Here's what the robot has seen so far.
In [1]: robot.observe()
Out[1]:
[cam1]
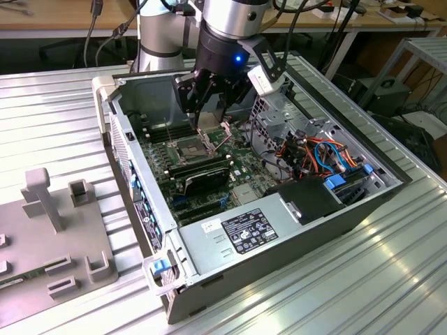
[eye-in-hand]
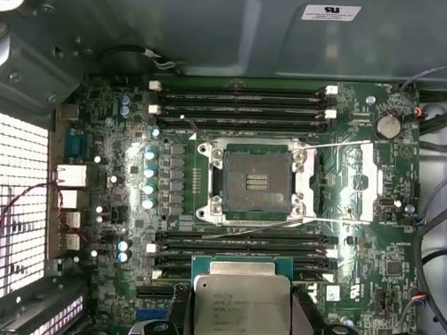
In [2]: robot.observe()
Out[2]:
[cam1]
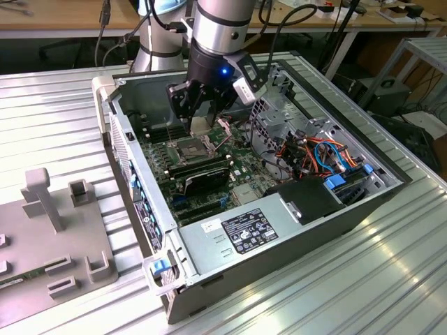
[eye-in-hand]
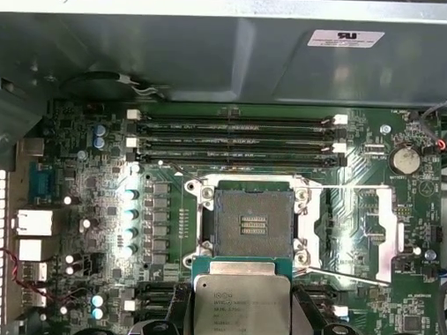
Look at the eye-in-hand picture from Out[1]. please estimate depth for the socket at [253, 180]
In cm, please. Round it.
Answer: 30 cm
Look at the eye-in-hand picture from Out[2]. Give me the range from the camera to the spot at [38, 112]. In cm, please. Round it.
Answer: 21 cm
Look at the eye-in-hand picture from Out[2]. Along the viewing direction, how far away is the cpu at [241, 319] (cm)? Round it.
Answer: 15 cm
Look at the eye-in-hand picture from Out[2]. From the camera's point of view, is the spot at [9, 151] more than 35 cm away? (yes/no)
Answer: no
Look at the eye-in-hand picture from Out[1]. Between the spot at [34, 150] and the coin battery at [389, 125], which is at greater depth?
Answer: the coin battery at [389, 125]
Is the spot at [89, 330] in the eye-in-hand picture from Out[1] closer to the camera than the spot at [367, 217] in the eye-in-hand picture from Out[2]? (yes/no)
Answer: yes
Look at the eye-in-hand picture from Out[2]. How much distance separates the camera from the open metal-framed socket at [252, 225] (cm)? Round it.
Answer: 26 cm
